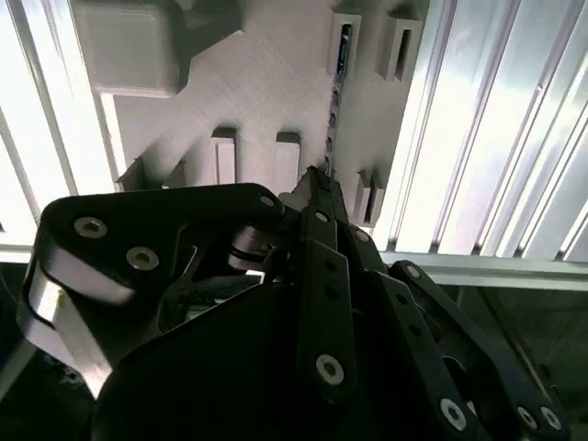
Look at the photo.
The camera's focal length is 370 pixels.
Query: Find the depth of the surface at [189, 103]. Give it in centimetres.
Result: The camera is 25.6 cm from the surface at [189, 103].
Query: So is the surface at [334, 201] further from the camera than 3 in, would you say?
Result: yes
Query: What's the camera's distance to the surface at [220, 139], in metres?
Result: Depth: 0.259 m.
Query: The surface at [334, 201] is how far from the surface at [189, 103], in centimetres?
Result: Around 15.6 cm, point to point.
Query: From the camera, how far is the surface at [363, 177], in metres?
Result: Its depth is about 0.279 m.
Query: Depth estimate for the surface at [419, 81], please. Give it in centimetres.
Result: Close to 25.1 cm.
